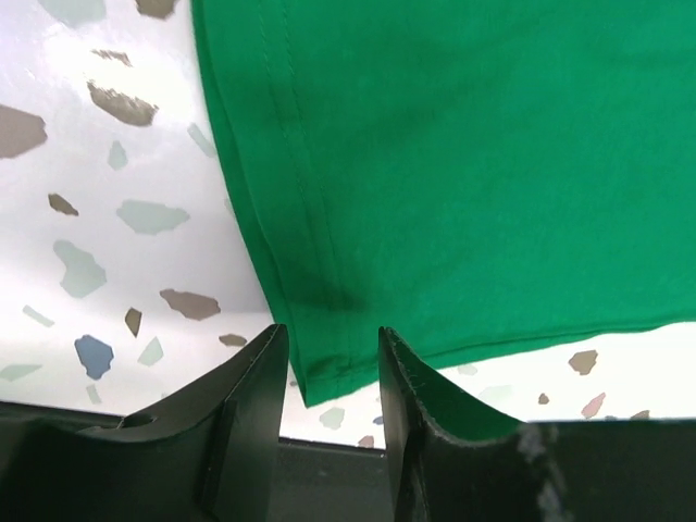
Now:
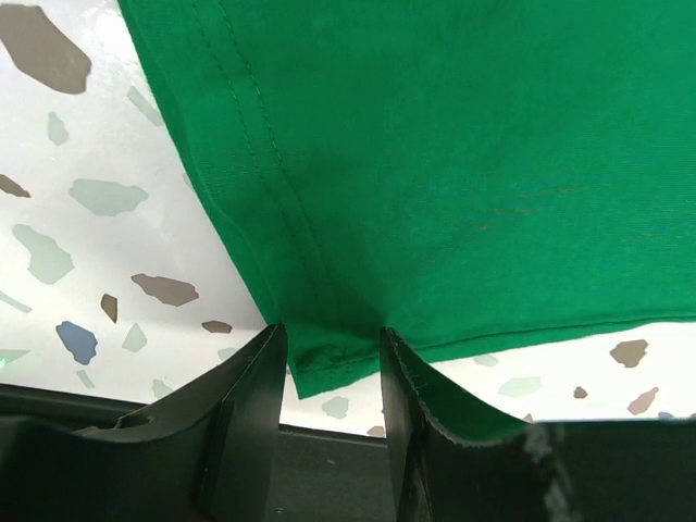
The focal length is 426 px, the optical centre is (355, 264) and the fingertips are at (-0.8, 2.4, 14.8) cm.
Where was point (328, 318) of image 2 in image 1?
[337, 331]
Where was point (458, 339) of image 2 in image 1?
[447, 350]
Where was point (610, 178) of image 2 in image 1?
[572, 214]
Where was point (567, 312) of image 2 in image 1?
[536, 325]
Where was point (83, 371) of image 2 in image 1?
[93, 386]
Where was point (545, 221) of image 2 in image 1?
[522, 247]
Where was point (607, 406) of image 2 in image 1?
[564, 410]
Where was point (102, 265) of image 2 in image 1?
[134, 281]
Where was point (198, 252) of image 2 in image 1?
[227, 270]
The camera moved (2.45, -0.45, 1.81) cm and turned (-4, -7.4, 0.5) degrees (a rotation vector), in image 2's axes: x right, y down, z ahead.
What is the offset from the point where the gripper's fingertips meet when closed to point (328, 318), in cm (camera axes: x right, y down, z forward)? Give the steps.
Same point in image 1: (337, 331)
Lens distortion: small
With the camera's turn undone = (337, 331) rotated by (4, 7.4, -0.5) degrees = (393, 301)
Disparity in x = 393 - 328 = 65 px
Pixels from centre = 393 - 355 = 38 px
Depth = (focal length * move right - pixels from centre * move ahead) / disparity = (426 * 2.45 - 38 * 1.81) / 65 = (1043.7 - 68.78) / 65 = 974.92 / 65 = 15.0 cm
Right of the camera = (x - centre x) * depth / focal length = (328 - 355) * 15.0 / 426 = -1.0 cm
Down from the camera = (y - centre y) * depth / focal length = (318 - 264) * 15.0 / 426 = 1.9 cm
From the fingertips = (right, down, depth) - fingertips = (-1.0, 1.9, 15.0) - (-0.8, 2.4, 14.8) = (-0.2, -0.5, 0.2) cm
Between the fingers? yes
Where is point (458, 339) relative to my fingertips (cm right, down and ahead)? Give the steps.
Same point in image 1: (447, 350)
Lens distortion: small
With the camera's turn undone = (447, 350) rotated by (4, 7.4, -0.5) degrees = (506, 321)
Disparity in x = 506 - 458 = 48 px
Pixels from centre = 506 - 355 = 151 px
Depth = (focal length * move right - pixels from centre * move ahead) / disparity = (426 * 2.45 - 151 * 1.81) / 48 = (1043.7 - 273.31) / 48 = 770.39 / 48 = 16.0 cm
Right of the camera = (x - centre x) * depth / focal length = (458 - 355) * 16.0 / 426 = 3.9 cm
Down from the camera = (y - centre y) * depth / focal length = (339 - 264) * 16.0 / 426 = 2.8 cm
From the fingertips = (right, down, depth) - fingertips = (3.9, 2.8, 16.0) - (-0.8, 2.4, 14.8) = (4.7, 0.4, 1.2) cm
Between the fingers? maybe
